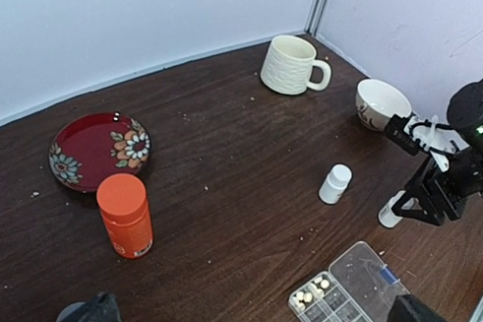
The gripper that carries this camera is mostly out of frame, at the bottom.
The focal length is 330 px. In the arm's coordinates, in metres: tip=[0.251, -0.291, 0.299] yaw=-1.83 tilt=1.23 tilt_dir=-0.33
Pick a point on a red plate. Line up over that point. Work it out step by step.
Red plate: pixel (99, 146)
Where the gripper would land: below the picture
Offset right in the picture ≈ -0.194 m
Offset up in the picture ≈ 0.307 m
Picture right, in the arm's axes = (cos(yaw), sin(yaw)) = (cos(-1.83), sin(-1.83)) = (-0.256, -0.967)
Picture up, in the arm's axes = (-sin(yaw), cos(yaw)) = (0.967, -0.256)
Move = offset right × picture right + offset up × picture up = -0.194 × (-0.256, -0.967) + 0.307 × (0.967, -0.256) = (0.347, 0.109) m
Goal = tip + move = (0.251, -0.291) + (0.347, 0.109) = (0.598, -0.182) m
Length of the move = √(0.347² + 0.109²) = 0.364 m
Lined up before moving (within 0.02 m)? 0.364 ≥ 0.02, so no
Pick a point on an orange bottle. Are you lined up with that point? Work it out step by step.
Orange bottle: pixel (121, 193)
Where the gripper would land: below the picture
Offset right in the picture ≈ -0.106 m
Offset up in the picture ≈ 0.162 m
Picture right, in the arm's axes = (cos(yaw), sin(yaw)) = (cos(-1.83), sin(-1.83)) = (-0.256, -0.967)
Picture up, in the arm's axes = (-sin(yaw), cos(yaw)) = (0.967, -0.256)
Move = offset right × picture right + offset up × picture up = -0.106 × (-0.256, -0.967) + 0.162 × (0.967, -0.256) = (0.184, 0.061) m
Goal = tip + move = (0.251, -0.291) + (0.184, 0.061) = (0.435, -0.230) m
Length of the move = √(0.184² + 0.061²) = 0.194 m
Lined up (within 0.02 m)? 0.194 ≥ 0.02, so no
